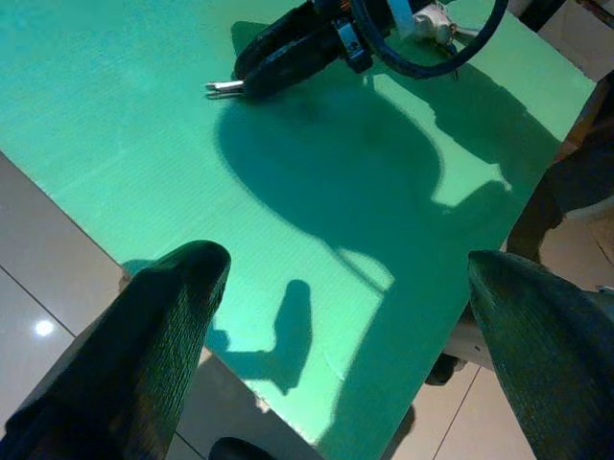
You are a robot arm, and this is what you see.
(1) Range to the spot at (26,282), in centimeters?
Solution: approx. 64.7 centimeters
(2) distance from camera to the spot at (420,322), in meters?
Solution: approx. 0.236 meters
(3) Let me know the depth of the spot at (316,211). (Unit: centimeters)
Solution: approx. 24.6 centimeters
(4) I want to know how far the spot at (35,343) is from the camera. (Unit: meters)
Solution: approx. 0.617 meters
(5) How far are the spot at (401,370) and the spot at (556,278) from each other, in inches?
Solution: approx. 6.3 inches
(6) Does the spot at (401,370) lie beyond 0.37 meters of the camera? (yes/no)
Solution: no
